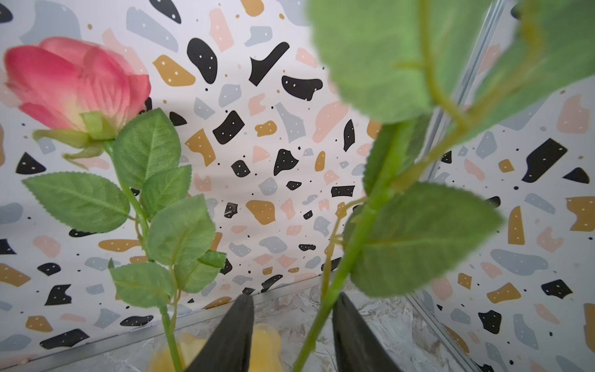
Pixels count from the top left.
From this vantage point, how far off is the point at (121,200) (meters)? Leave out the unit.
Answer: 0.146
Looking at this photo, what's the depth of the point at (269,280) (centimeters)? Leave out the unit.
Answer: 45.0
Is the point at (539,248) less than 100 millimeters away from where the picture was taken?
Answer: No
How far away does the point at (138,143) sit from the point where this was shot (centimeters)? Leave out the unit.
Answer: 14.8
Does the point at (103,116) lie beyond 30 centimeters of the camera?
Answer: No
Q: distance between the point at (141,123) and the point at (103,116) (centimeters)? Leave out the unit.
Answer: 2.0
